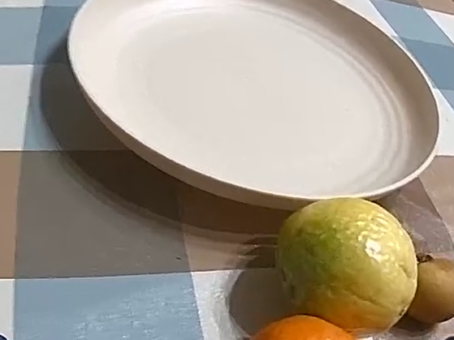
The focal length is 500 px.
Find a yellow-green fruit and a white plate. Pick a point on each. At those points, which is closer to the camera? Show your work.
Yellow-green fruit: at (344, 259), depth ~ 15.1 cm
White plate: at (254, 87), depth ~ 27.0 cm
Comparison: 15.1 < 27.0
Answer: yellow-green fruit
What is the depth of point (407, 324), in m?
0.192
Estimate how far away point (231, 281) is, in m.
0.190
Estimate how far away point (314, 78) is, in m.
0.289
